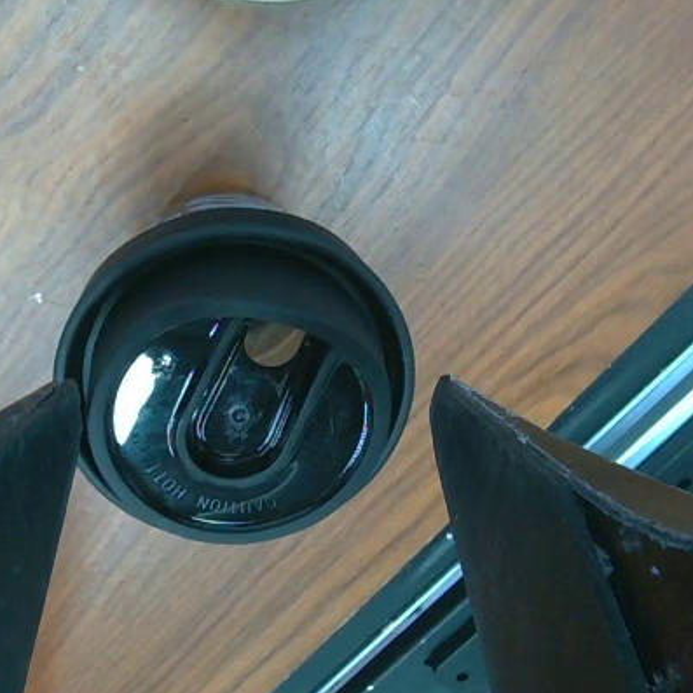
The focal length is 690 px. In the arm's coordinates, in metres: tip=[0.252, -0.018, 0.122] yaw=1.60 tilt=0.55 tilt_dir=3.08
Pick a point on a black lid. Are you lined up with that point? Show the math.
Black lid: at (240, 391)
Spot straight below the gripper: (253, 379)
Gap right in the image ≈ -0.003 m
Gap up in the image ≈ -0.003 m
Image right, in the arm's axes = (cos(yaw), sin(yaw)) = (cos(1.60), sin(1.60)) = (-0.029, 1.000)
Image up, in the arm's axes = (-sin(yaw), cos(yaw)) = (-1.000, -0.029)
Move = gap right × image right + gap up × image up = -0.003 × (-0.029, 1.000) + (-0.003) × (-1.000, -0.029) = (0.003, -0.003) m
New position = tip + move = (0.252, -0.018) + (0.003, -0.003) = (0.255, -0.021) m
Distance to move = √(0.003² + (-0.003)²) = 0.004 m
Lined up (within 0.02 m)? 0.004 < 0.02, so yes
